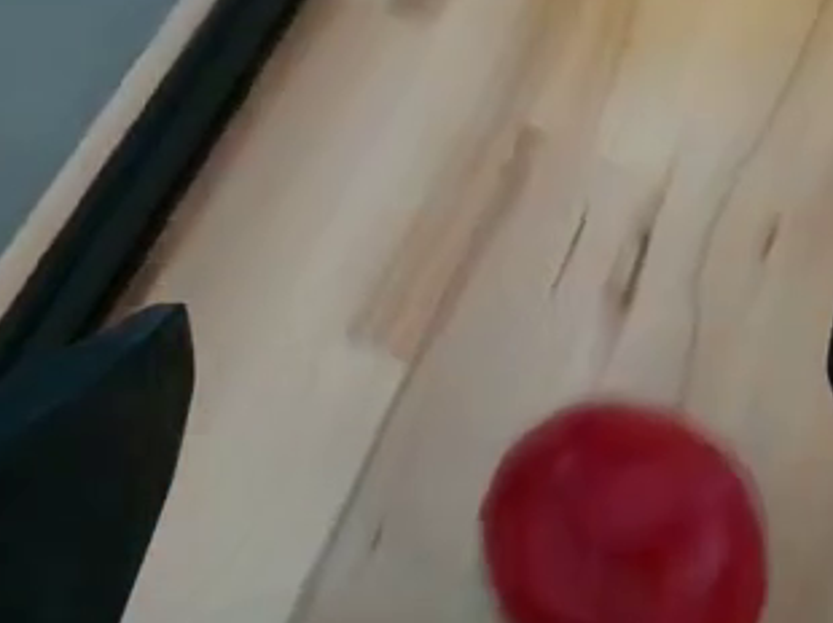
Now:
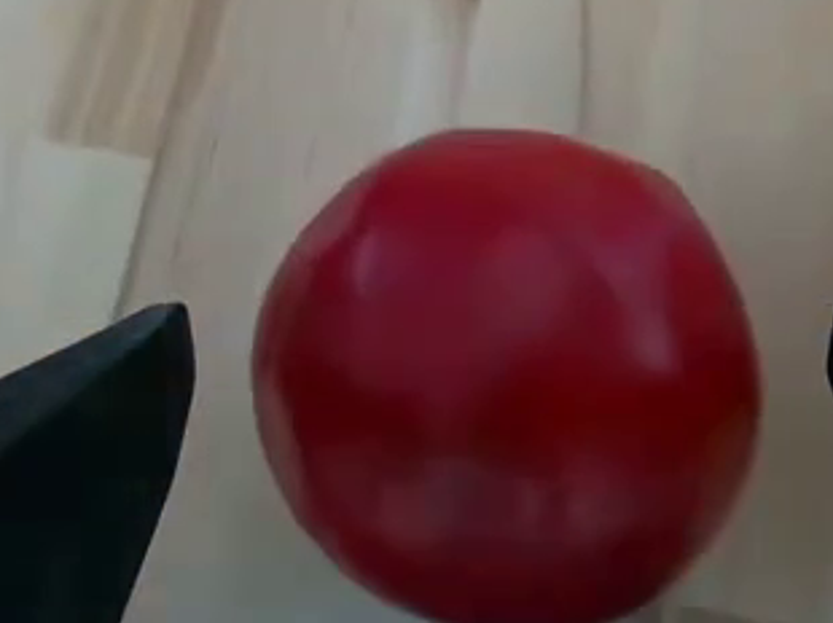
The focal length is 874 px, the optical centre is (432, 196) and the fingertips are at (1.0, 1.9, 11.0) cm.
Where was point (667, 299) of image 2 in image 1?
[724, 522]
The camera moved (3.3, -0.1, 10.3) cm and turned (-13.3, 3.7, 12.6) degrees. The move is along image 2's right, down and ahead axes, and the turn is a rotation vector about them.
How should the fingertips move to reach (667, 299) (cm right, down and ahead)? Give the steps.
In image 1: (724, 522)
Lens distortion: small
Without the rotation = (724, 522) rotated by (13.3, -3.7, -12.6) degrees = (688, 244)
Parallax in y = 244 - 299 = -55 px
Pixels from centre = 244 - 196 = 48 px
Depth = (focal length * move down - pixels from centre * move ahead) / parallax = (874 * (-0.1) - 48 * 10.3) / (-55) = (-87.4 - 494.4) / (-55) = -581.8 / (-55) = 10.6 cm
Right of the camera = (x - centre x) * depth / focal length = (667 - 432) * 10.6 / 874 = 2.9 cm
Down from the camera = (y - centre y) * depth / focal length = (299 - 196) * 10.6 / 874 = 1.2 cm
Offset = (right, down, depth) - fingertips = (2.9, 1.2, 10.6) - (1.0, 1.9, 11.0) = (1.9, -0.7, -0.4) cm
Would the fingertips close on that exact spot? yes
